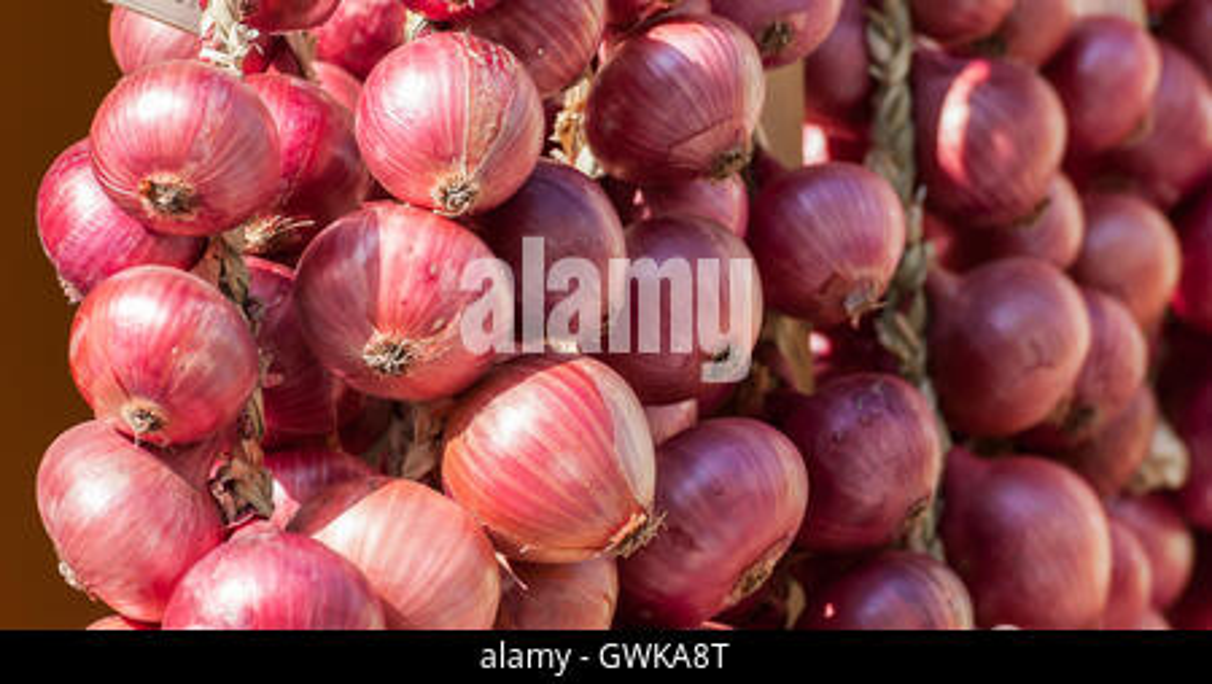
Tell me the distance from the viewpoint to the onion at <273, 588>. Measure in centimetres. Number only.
54.7
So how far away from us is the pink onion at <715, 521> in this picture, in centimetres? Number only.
65.8
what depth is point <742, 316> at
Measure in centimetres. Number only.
67.7
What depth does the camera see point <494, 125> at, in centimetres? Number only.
59.2
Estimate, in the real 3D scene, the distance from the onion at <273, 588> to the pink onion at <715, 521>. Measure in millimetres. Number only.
170
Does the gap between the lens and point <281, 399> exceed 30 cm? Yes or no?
yes
